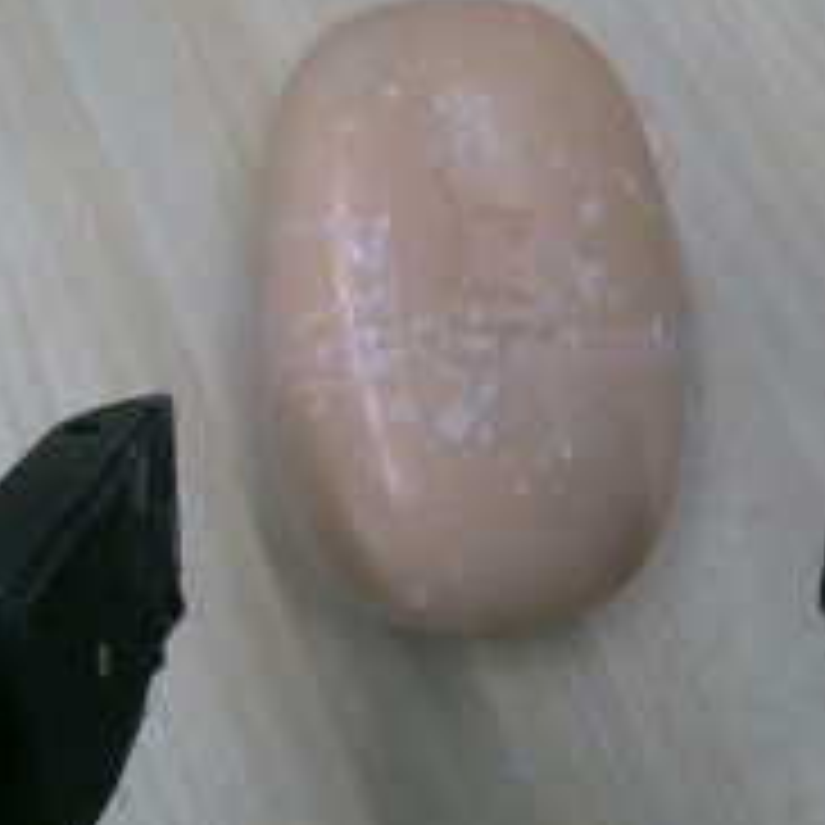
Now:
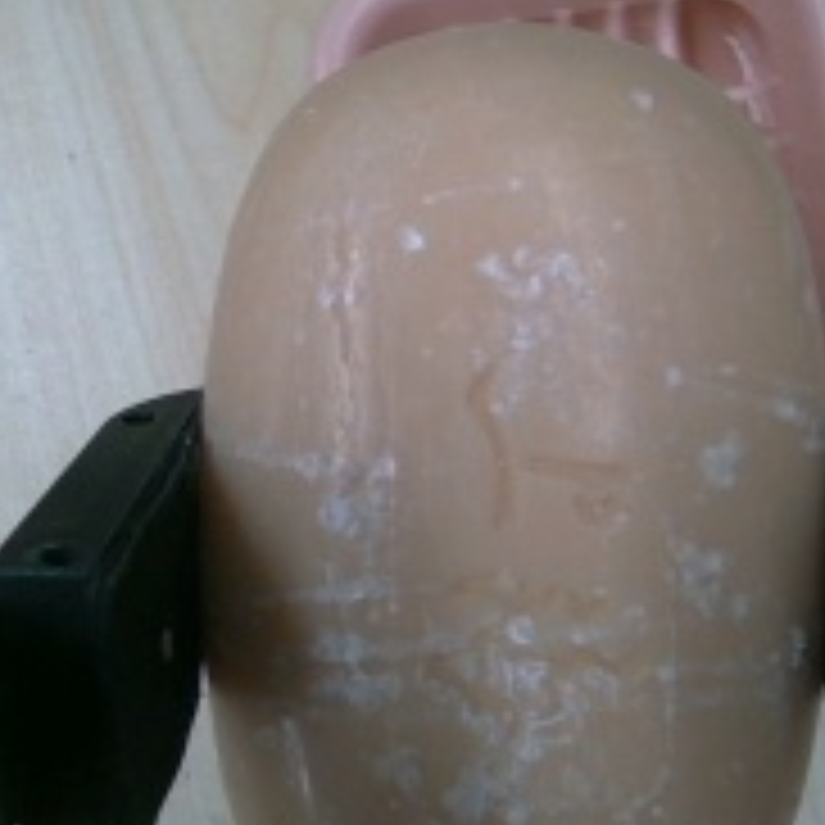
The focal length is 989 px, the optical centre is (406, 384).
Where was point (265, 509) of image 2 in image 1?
moved
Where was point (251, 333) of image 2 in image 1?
moved
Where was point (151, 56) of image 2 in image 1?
out of view
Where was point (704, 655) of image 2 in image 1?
moved
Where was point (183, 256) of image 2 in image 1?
out of view
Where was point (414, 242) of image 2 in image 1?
moved
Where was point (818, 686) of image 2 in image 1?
on the gripper
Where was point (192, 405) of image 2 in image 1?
on the gripper
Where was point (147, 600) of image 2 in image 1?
on the gripper
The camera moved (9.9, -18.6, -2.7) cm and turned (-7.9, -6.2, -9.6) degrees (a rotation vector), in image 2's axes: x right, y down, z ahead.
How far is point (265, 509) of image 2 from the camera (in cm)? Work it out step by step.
Same point in image 1: it moved, so can't triangulate
Estimated depth ≈ 7.8 cm
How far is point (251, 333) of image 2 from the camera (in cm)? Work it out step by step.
Same point in image 1: it moved, so can't triangulate
Estimated depth ≈ 7.9 cm
